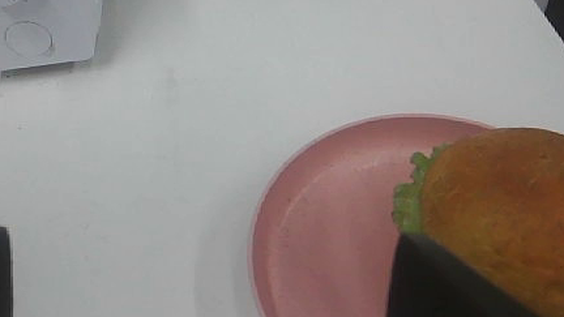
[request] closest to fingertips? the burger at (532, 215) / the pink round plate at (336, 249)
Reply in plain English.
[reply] The fingertips lie closer to one of the burger at (532, 215) and the pink round plate at (336, 249): the burger.
